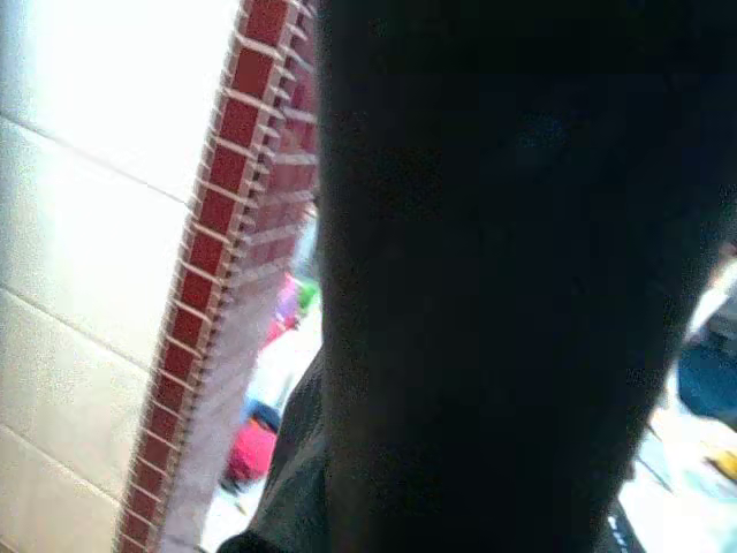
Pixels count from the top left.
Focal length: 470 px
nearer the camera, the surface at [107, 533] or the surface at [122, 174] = surface at [122, 174]
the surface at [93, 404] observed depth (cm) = 63.2
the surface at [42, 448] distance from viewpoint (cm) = 69.6
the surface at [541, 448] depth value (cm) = 6.7
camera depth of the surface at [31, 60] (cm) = 53.1
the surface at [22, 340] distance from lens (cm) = 65.4
